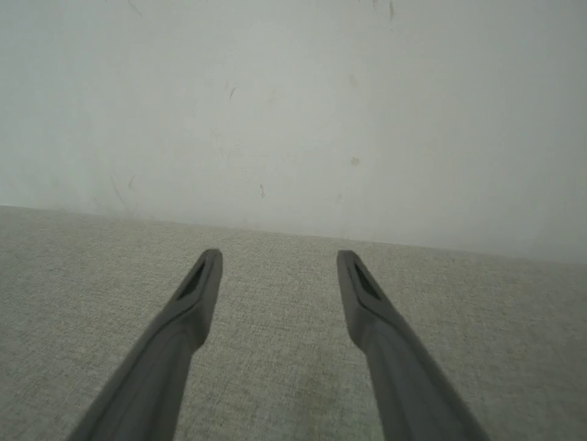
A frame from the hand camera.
### Tell me how far into the scene the surface at x=399, y=128 sits, measured from the camera. No need to be exact. Answer in a sentence.
The distance from the camera to the surface at x=399, y=128 is 13 in.

### The surface at x=225, y=59 — depth? No need to be exact. Answer in a sentence.
Measured from the camera, the surface at x=225, y=59 is 13 in away.

### what is distance of the surface at x=158, y=201 to the camera
No need to be exact. Answer in a sentence.
The camera is separated from the surface at x=158, y=201 by 19 in.

### the surface at x=212, y=394 vs the surface at x=563, y=35, which is further away
Answer in a sentence.
For the surface at x=212, y=394 versus the surface at x=563, y=35, the deeper object is the surface at x=563, y=35.

### Give me the depth of the surface at x=123, y=258. No need to be exact. Answer in a sentence.
The distance between the lens and the surface at x=123, y=258 is 10 in.

